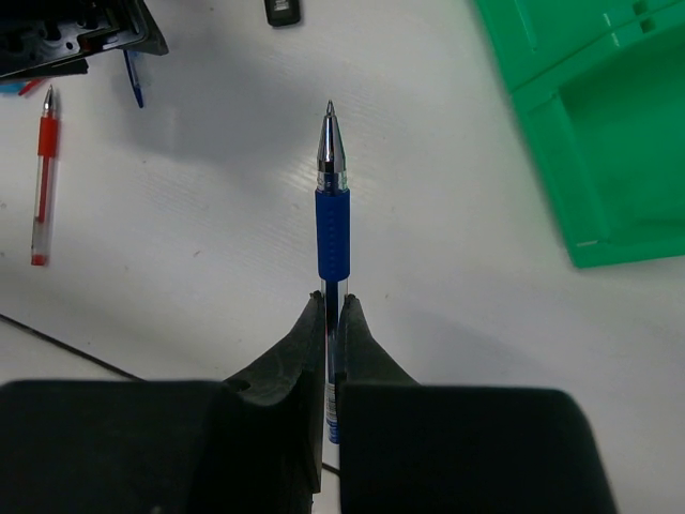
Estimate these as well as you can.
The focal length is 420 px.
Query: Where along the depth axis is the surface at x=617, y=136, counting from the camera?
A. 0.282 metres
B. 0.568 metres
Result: A. 0.282 metres
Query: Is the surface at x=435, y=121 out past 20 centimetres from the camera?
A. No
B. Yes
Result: B. Yes
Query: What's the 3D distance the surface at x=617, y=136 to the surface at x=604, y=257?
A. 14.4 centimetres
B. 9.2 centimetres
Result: B. 9.2 centimetres
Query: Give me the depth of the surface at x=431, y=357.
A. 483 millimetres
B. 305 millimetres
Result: B. 305 millimetres
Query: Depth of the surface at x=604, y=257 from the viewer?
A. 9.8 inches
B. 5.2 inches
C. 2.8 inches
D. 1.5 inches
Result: A. 9.8 inches
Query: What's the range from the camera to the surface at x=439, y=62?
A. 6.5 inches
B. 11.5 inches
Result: B. 11.5 inches
